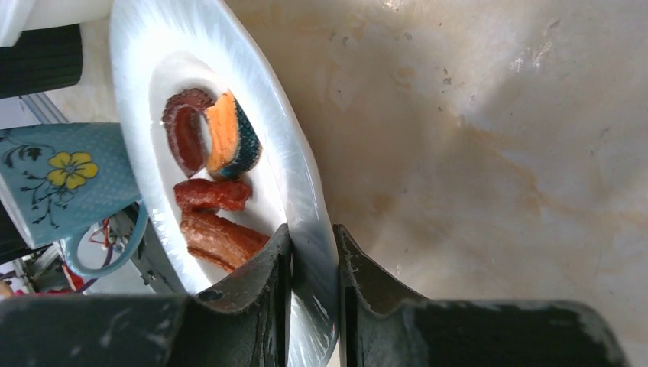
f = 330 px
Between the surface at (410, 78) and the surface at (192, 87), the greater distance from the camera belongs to the surface at (192, 87).
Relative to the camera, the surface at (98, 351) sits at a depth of 3.1 cm.
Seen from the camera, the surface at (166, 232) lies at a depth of 23.7 cm.
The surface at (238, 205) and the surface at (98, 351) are 15.7 cm apart.
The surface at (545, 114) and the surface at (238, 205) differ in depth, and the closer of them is the surface at (545, 114).
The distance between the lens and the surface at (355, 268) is 9.4 cm.
